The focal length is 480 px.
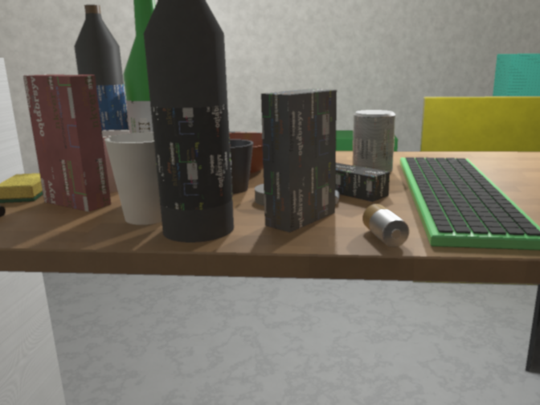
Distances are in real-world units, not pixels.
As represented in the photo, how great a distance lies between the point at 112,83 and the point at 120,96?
3.4cm

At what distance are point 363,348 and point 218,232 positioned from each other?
1444 mm

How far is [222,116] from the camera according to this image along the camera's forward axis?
1.794 ft

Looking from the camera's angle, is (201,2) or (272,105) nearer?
(201,2)

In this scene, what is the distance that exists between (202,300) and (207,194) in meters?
1.786

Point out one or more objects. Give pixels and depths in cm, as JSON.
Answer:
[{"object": "battery", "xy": [386, 225], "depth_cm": 52.3}, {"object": "cup", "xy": [136, 176], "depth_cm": 60.6}, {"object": "sponge", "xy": [18, 189], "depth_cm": 74.1}]

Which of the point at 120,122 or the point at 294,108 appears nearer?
the point at 294,108

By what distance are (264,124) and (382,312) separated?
170.4 cm

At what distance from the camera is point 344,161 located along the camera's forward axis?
0.981 m

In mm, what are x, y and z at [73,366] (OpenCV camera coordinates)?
(-724, 607, 1810)

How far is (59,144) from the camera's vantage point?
0.686 m

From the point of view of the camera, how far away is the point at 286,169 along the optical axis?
1.860ft

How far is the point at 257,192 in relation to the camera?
0.702 metres

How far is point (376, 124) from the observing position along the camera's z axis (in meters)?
0.821

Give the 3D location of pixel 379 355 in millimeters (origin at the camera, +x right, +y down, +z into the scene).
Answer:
(415, 579, 1798)

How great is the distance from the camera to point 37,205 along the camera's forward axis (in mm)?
731

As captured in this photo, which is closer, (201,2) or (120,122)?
(201,2)

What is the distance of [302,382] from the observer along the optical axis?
5.480 ft
